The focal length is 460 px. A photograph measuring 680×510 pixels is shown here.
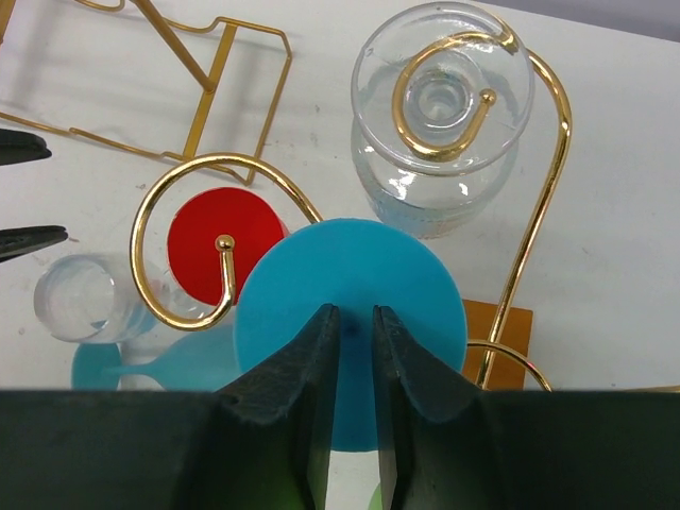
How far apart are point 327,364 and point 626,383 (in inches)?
17.90

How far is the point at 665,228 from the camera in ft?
1.49

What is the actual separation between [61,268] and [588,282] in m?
0.46

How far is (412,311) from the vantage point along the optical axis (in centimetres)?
14.7

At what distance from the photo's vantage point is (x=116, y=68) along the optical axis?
0.52 m

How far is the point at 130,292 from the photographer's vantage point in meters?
0.33

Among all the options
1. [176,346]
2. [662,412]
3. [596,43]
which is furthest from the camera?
[596,43]

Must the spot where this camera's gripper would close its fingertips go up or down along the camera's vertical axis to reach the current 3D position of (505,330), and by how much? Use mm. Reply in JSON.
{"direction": "down", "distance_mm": 56}

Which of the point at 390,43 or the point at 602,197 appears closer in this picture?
the point at 390,43

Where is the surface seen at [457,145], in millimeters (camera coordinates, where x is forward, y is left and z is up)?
(141, -37, 34)

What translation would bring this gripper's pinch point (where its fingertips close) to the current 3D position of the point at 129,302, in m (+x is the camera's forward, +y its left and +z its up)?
(0.176, 0.150, -0.015)

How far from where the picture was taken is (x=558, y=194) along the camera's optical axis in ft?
1.53

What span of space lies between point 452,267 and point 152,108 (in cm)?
36.7

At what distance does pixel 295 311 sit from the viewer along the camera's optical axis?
14.9 cm

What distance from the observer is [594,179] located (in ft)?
1.53

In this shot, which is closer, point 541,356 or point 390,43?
point 390,43

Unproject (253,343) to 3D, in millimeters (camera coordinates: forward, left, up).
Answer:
(149, 27, -28)

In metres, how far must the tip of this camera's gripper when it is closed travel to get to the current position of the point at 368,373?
0.02

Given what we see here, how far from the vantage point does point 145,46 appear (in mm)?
522

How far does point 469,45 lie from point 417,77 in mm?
19

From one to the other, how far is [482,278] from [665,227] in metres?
0.20

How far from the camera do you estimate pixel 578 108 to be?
47.4cm

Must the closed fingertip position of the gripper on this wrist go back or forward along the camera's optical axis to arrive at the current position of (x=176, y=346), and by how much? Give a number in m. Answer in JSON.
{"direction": "forward", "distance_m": 0.280}

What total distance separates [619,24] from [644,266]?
0.26m

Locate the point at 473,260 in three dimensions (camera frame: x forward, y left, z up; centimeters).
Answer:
(46.9, -13.8, -0.6)

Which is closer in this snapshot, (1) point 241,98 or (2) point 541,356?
(2) point 541,356

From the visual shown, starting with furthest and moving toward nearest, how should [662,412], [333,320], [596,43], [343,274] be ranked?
[596,43], [343,274], [333,320], [662,412]
